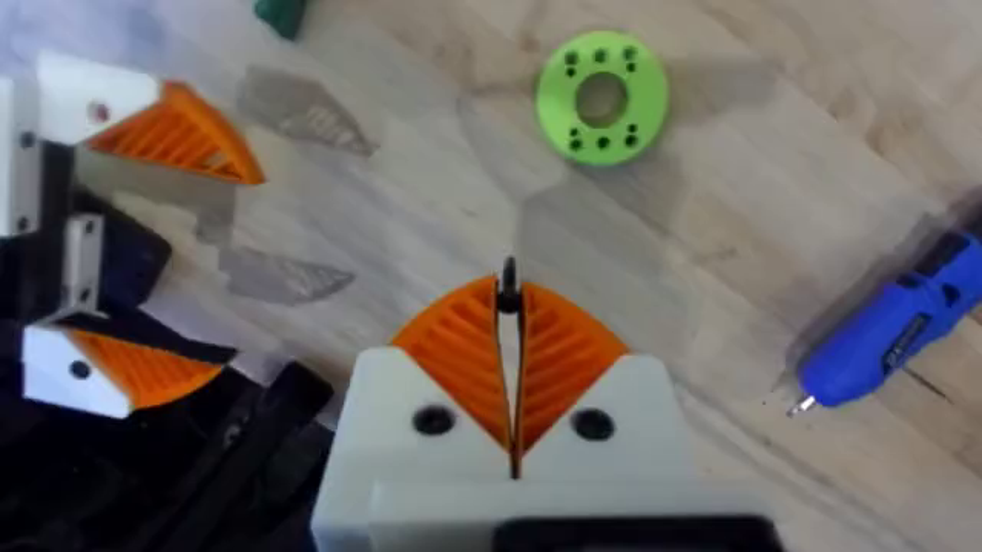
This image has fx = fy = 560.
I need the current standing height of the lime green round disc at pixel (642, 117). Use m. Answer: 0.022 m
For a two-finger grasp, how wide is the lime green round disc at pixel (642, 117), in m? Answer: 0.088 m
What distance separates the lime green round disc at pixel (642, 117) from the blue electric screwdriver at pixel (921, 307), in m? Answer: 0.243 m
